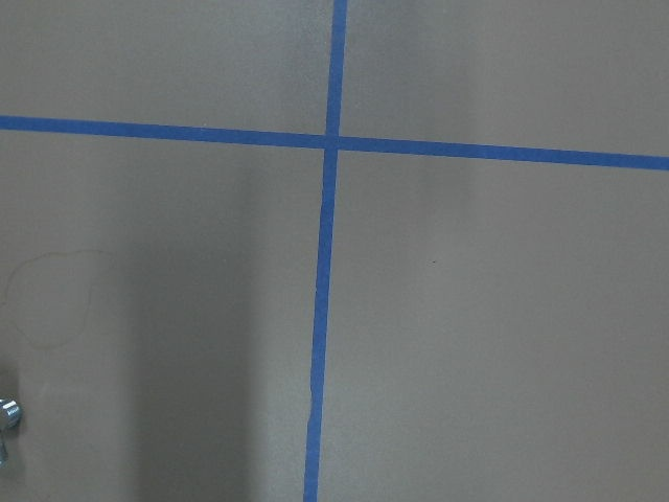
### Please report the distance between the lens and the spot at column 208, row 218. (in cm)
Approximately 35.5 centimeters.

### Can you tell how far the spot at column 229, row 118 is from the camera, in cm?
Approximately 35.5 centimeters.

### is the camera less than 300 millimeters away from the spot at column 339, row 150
No.

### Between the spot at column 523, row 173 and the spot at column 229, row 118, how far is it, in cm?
Approximately 22.2 centimeters.

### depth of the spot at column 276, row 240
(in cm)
Approximately 35.6 centimeters.

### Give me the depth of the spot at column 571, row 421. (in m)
Approximately 0.361 meters.

